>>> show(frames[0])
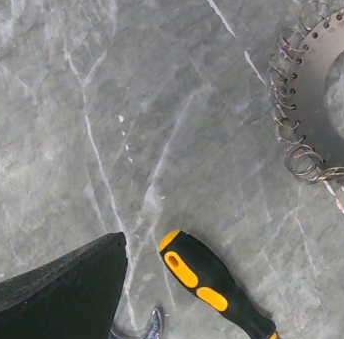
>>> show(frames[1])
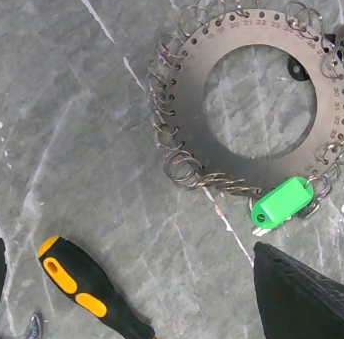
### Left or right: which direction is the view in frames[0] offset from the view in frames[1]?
left

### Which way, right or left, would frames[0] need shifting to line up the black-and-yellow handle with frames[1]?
left

